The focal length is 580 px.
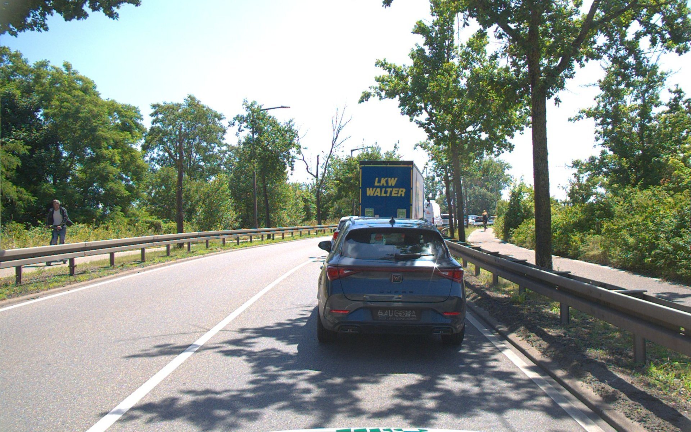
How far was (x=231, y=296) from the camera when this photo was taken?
10.7 metres

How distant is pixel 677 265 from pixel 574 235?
597 cm

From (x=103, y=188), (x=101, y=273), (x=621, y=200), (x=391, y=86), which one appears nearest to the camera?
(x=101, y=273)

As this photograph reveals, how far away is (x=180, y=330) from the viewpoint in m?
7.55

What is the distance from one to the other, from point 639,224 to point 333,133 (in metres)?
33.9

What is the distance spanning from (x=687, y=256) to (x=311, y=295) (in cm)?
738

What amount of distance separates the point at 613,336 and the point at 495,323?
5.32ft

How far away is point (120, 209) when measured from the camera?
36.9m

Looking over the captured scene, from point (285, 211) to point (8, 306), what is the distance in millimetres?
44075

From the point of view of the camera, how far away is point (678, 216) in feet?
40.1

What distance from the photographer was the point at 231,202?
4473 cm

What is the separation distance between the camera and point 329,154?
4665 cm

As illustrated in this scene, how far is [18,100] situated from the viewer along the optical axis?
1400 inches

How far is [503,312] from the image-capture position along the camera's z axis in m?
8.37

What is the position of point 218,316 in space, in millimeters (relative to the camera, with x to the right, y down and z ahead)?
(-1938, 1451, 8485)

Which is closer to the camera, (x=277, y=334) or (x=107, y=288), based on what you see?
(x=277, y=334)

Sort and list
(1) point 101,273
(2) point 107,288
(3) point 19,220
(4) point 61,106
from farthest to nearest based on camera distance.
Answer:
(4) point 61,106
(3) point 19,220
(1) point 101,273
(2) point 107,288

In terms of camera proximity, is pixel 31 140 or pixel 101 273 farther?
pixel 31 140

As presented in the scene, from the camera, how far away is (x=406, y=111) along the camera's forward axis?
22789 millimetres

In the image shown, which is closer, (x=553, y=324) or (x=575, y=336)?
(x=575, y=336)

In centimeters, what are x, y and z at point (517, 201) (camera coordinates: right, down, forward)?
(863, -54, 3019)

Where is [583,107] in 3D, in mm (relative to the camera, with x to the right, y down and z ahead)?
(8061, -3472, 20192)

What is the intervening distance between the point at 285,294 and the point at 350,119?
1456 inches
